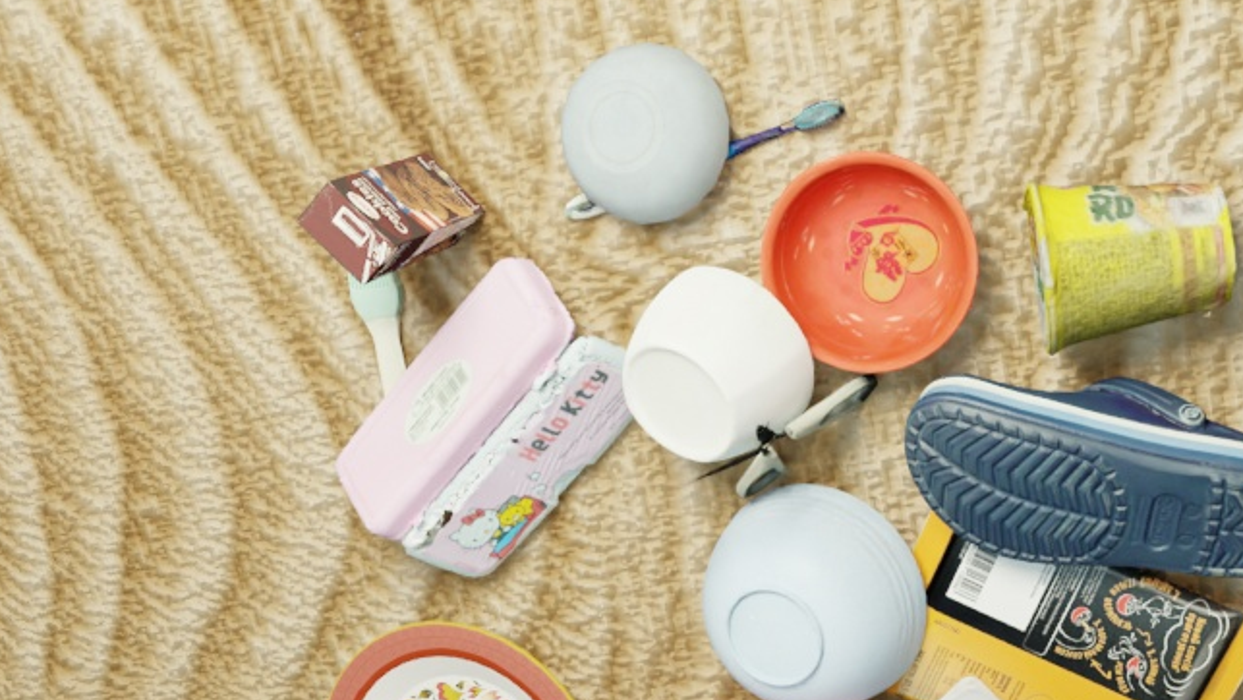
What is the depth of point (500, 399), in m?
1.099
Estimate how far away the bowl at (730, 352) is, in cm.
107.2
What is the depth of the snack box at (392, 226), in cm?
106.0
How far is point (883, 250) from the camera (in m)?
1.038
